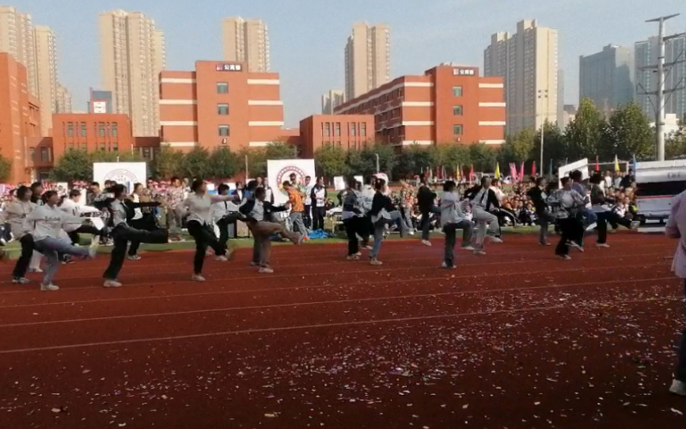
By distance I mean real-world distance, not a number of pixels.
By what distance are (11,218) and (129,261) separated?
3191 millimetres

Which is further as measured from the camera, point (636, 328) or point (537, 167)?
point (537, 167)

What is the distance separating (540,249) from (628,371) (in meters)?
9.38

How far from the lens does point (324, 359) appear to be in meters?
5.97

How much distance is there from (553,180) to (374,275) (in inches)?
253

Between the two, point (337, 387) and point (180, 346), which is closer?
point (337, 387)

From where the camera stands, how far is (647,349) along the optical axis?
6.25 meters

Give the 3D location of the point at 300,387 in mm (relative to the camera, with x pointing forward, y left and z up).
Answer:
(5187, 358, -1443)

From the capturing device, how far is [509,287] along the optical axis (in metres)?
9.82

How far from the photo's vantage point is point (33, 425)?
4.44 m

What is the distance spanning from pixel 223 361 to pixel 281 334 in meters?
1.11

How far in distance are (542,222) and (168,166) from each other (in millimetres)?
66850

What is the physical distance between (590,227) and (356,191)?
8.48 metres

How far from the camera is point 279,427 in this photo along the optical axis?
14.3 feet

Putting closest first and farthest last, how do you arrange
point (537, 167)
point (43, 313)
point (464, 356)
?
point (464, 356) < point (43, 313) < point (537, 167)

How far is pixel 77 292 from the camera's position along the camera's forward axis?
9841 millimetres

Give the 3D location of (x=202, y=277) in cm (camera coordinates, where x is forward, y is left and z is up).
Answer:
(1084, 247, -110)

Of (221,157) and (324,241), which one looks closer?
(324,241)

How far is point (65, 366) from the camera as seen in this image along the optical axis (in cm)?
585

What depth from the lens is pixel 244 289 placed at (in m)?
9.91

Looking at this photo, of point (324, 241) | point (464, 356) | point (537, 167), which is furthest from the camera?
point (537, 167)

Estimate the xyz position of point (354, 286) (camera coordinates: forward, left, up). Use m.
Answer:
(10.05, -0.17, -1.17)

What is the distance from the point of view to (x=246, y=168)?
78596mm
